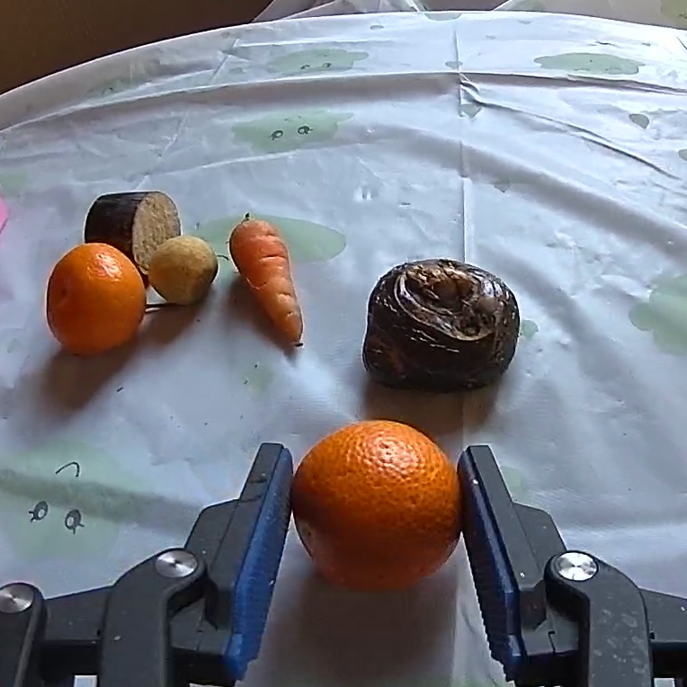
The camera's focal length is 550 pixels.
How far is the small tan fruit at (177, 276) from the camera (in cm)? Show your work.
Physical size: about 2.6 cm
Edges: (165, 301), (197, 237)
Size in pixels = sqrt((197 - 165)^2 + (301 - 237)^2) = 72 px
Distance = focal length * physical size / size in pixels = 550 * 2.6 / 72 = 19.9 cm
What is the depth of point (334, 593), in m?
0.12
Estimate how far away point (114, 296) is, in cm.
17.5
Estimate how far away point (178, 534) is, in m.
0.14
